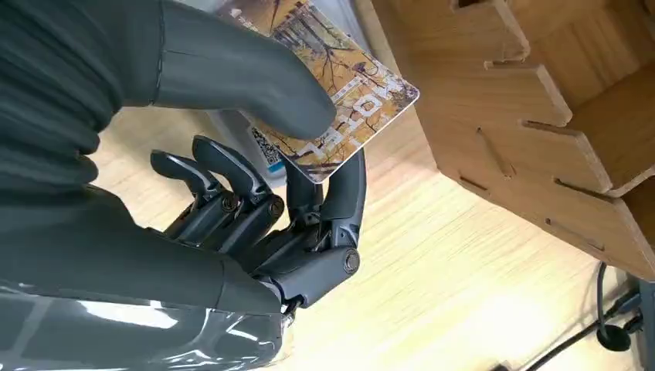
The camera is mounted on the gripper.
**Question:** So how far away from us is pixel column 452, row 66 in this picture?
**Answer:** 14.8 centimeters, roughly.

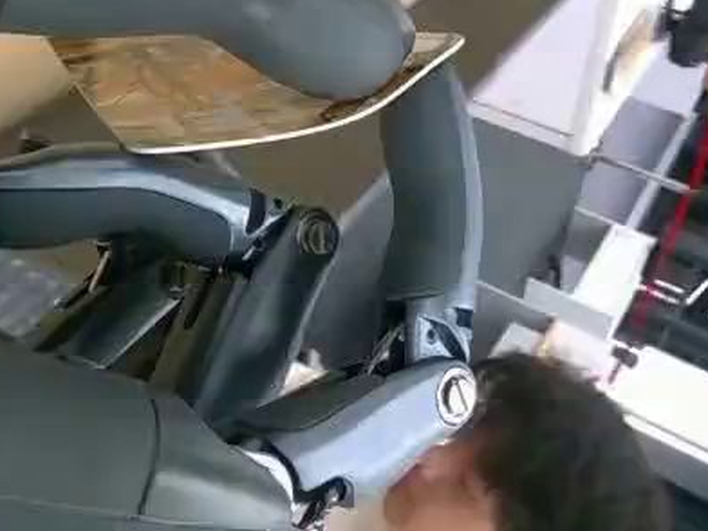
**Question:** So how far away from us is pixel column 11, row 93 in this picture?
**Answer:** 46.2 centimeters, roughly.

